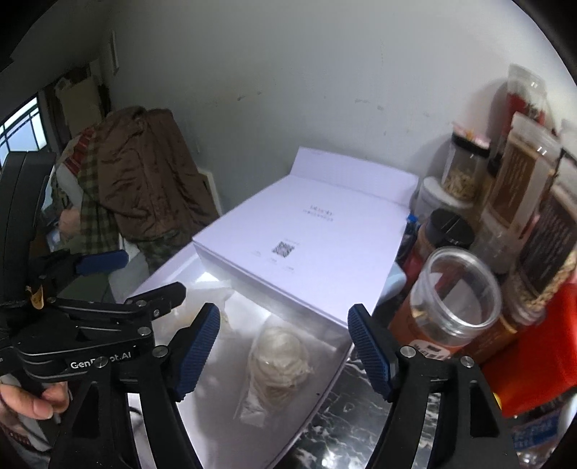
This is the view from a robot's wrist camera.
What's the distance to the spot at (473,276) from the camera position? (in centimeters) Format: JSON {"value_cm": 14.3}
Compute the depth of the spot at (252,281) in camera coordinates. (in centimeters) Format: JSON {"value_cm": 22.4}
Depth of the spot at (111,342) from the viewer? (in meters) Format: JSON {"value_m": 0.069}
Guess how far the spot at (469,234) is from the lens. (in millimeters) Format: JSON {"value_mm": 177}
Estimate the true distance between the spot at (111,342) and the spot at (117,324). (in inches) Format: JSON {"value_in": 0.6}
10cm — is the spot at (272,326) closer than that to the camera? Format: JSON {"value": false}
